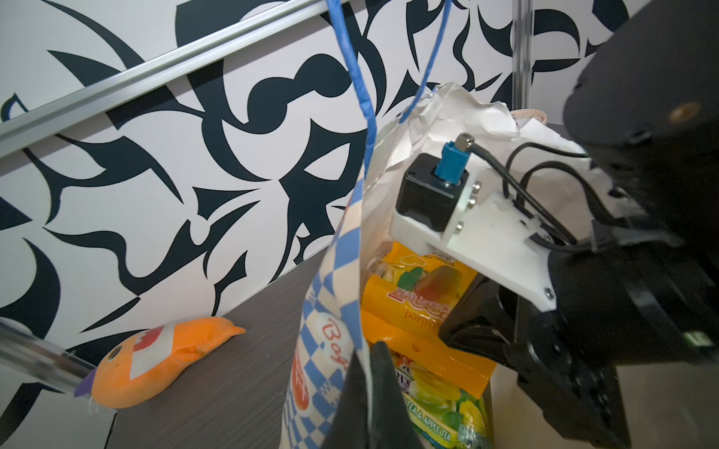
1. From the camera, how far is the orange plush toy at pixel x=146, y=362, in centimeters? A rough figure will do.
40 cm.
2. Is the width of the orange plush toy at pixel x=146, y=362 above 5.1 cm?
Yes.
